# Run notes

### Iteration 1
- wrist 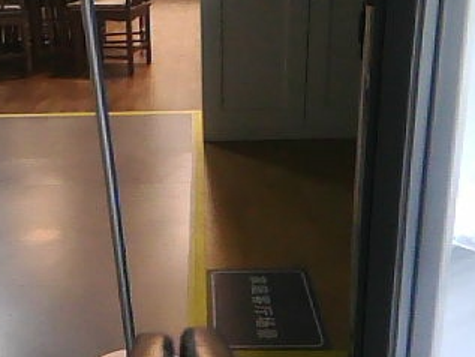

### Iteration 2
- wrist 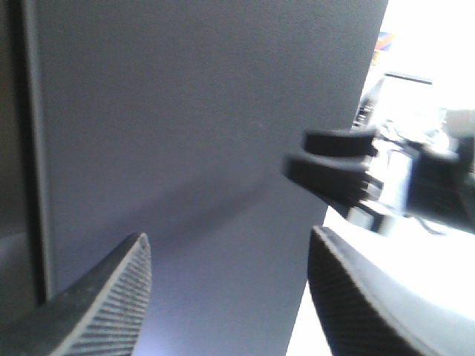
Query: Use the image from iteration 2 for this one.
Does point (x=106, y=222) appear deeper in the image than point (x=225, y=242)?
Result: Nope.
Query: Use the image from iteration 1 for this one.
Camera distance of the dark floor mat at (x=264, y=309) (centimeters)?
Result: 202 centimetres.

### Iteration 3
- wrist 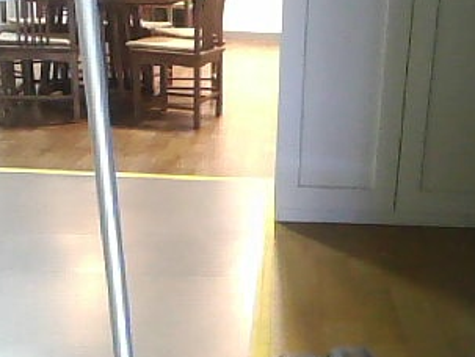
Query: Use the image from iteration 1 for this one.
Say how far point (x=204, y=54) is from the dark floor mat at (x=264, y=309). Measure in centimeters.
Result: Looks like 165 centimetres.
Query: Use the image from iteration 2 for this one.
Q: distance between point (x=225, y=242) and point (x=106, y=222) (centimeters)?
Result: I get 18 centimetres.
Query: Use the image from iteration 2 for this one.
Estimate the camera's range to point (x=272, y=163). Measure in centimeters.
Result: 48 centimetres.
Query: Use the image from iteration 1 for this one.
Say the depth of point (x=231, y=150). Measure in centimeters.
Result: Roughly 335 centimetres from the viewpoint.
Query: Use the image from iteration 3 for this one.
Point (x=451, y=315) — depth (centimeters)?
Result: It's about 225 centimetres away.
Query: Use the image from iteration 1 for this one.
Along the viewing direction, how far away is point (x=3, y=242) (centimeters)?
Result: Close to 247 centimetres.
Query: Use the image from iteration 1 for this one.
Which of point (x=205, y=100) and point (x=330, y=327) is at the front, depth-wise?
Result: Closer: point (x=330, y=327)
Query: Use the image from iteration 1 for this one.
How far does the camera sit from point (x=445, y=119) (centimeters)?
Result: The depth is 76 centimetres.
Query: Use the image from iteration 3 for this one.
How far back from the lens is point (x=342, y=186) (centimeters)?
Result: Looks like 298 centimetres.
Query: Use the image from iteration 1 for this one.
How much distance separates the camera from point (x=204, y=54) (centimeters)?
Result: Around 337 centimetres.
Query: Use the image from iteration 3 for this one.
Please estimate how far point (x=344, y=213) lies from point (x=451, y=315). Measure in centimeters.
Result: About 83 centimetres.
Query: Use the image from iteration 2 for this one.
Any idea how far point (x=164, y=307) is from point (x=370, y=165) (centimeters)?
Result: They're about 32 centimetres apart.
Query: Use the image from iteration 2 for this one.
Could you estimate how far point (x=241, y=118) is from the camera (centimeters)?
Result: The depth is 43 centimetres.
